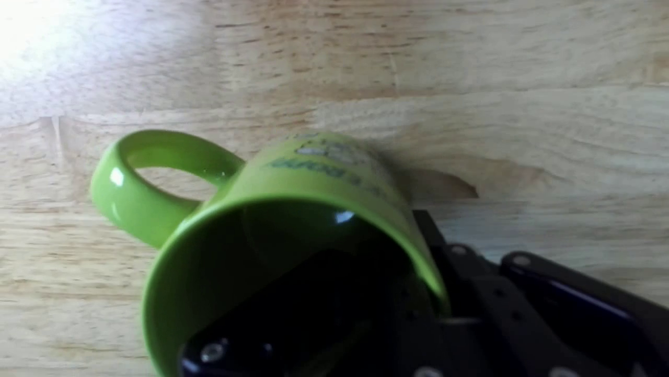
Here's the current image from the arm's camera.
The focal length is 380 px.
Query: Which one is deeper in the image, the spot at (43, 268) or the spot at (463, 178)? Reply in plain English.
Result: The spot at (43, 268), it's more distant.
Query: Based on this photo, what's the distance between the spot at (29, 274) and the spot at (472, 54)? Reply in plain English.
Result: ~28.1 centimeters
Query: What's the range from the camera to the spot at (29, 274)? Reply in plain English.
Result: It's roughly 23.5 centimeters from the lens.
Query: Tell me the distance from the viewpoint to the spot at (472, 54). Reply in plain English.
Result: It's roughly 17.6 centimeters from the lens.
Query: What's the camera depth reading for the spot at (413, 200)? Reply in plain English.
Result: 19.4 centimeters, roughly.
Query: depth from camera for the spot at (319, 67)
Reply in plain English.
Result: I'd estimate 18.6 centimeters.
